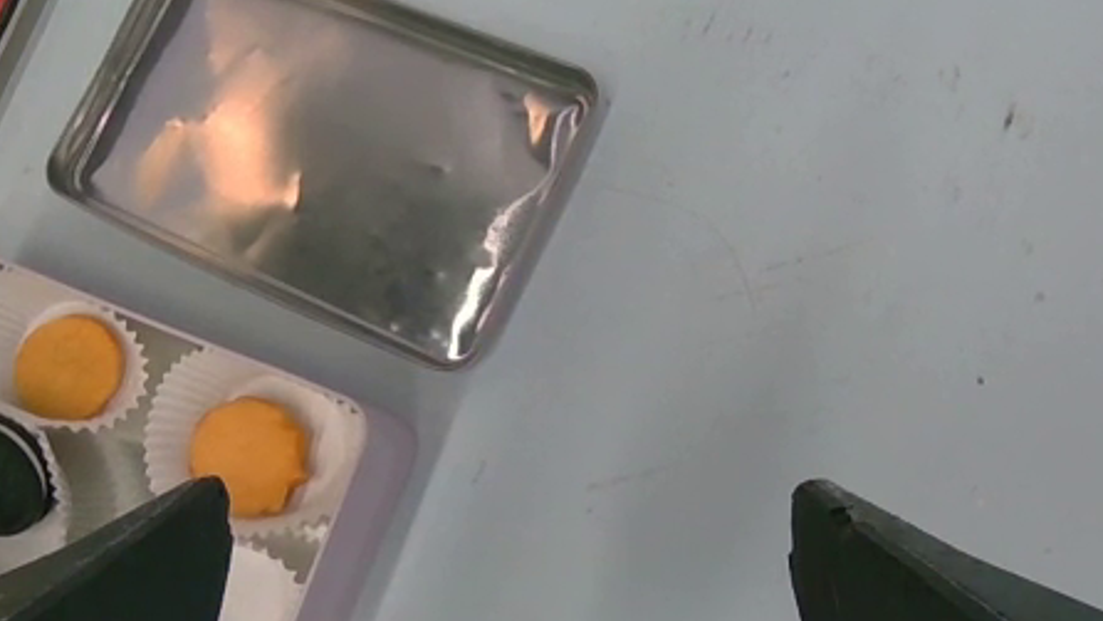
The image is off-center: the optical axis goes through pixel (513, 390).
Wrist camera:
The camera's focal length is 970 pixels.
Please state where the lid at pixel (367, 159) is relative to the camera as three numbers (x, y, z) in inches, using axes x right, y down, z forward.
Answer:
[-2.1, -3.4, 14.1]
